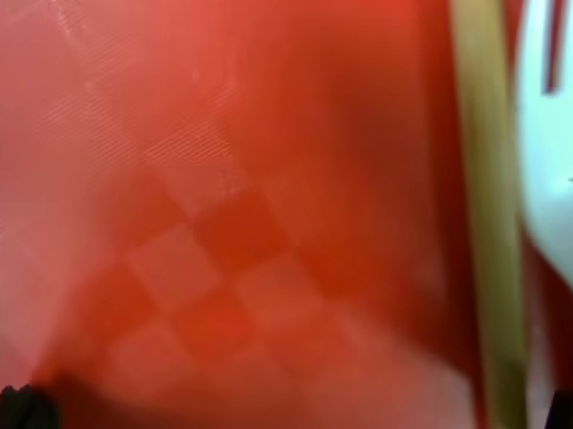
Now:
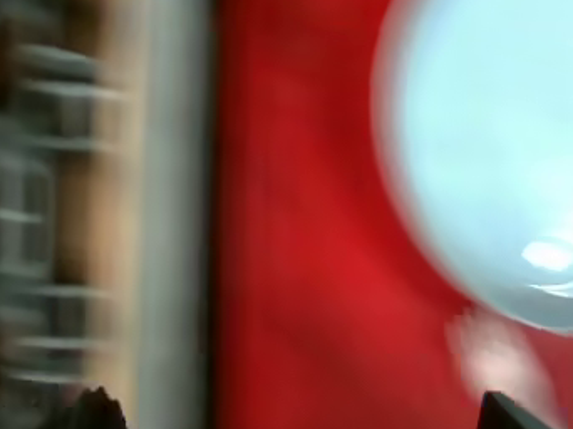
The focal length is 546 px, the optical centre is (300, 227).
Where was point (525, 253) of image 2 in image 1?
out of view
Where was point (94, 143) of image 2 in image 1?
out of view
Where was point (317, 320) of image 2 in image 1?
out of view
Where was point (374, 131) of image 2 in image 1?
out of view
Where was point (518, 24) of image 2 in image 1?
out of view
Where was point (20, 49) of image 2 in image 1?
out of view
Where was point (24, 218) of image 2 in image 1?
out of view
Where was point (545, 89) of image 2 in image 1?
out of view
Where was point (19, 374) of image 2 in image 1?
out of view
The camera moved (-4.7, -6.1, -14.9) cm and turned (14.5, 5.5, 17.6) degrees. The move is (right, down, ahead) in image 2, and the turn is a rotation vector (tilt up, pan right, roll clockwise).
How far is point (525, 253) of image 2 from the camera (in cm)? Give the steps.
Same point in image 1: out of view, so can't triangulate
Depth ≈ 24.6 cm
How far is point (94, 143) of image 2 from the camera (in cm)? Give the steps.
Same point in image 1: out of view, so can't triangulate
Depth ≈ 20.1 cm
